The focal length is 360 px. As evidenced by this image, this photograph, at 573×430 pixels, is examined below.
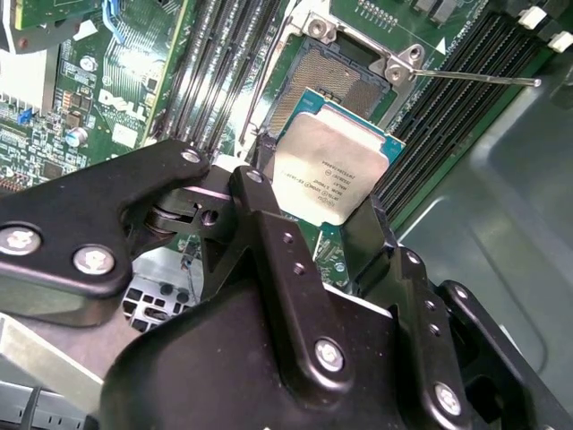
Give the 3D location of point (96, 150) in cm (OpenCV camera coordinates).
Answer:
(-11.5, -3.8, 21.4)

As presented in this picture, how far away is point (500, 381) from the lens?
0.306ft

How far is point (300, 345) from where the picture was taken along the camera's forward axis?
0.199 feet

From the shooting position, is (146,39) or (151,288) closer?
(146,39)

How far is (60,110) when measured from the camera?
0.20m

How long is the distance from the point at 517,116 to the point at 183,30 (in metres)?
0.18

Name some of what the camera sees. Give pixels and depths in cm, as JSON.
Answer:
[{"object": "cpu", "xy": [333, 161], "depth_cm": 14.2}]

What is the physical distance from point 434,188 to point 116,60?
200 millimetres

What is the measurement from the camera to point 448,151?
207 mm

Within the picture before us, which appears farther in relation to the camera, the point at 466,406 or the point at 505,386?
the point at 505,386

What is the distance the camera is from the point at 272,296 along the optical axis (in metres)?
0.07

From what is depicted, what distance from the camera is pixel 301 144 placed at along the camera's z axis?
0.454ft

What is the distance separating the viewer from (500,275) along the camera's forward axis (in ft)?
0.53

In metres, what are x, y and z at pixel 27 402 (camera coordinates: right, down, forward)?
(-0.171, 0.125, 0.232)

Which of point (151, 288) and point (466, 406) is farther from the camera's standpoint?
point (151, 288)

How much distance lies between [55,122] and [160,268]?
0.14 meters

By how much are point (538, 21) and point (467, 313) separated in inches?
5.35

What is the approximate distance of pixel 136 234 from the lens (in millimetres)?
95
